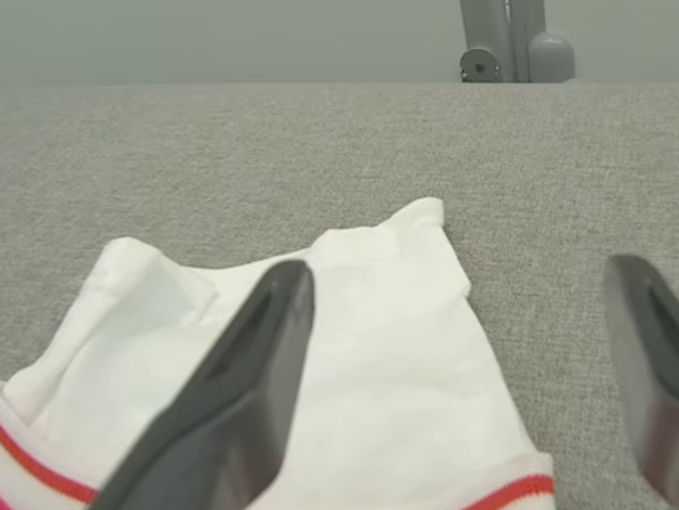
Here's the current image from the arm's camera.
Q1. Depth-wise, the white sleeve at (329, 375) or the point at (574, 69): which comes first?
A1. The white sleeve at (329, 375).

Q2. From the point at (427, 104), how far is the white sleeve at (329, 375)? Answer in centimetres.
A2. 15.5 centimetres.

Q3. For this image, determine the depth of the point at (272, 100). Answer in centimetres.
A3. 34.3 centimetres.

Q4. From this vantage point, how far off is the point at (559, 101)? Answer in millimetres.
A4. 296 millimetres.

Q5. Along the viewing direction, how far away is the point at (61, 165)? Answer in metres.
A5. 0.336 metres.

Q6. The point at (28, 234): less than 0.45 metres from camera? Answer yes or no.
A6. Yes.

